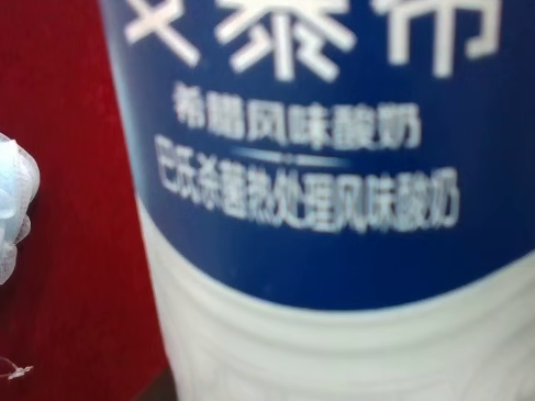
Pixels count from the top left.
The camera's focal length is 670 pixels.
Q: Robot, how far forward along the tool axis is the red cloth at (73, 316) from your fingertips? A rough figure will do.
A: Still 23 cm.
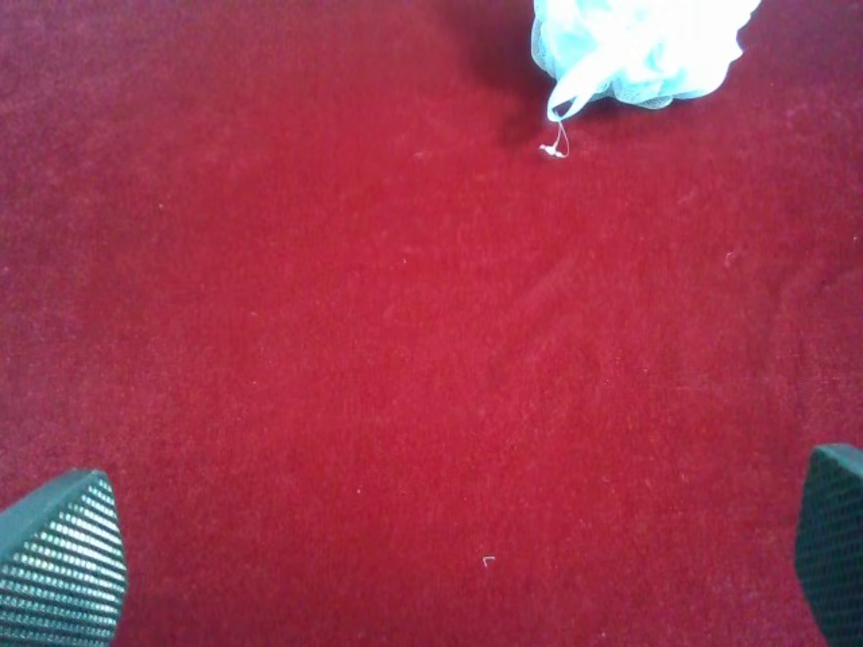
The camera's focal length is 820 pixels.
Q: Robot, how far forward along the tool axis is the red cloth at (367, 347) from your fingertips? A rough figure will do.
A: Still 28 cm.
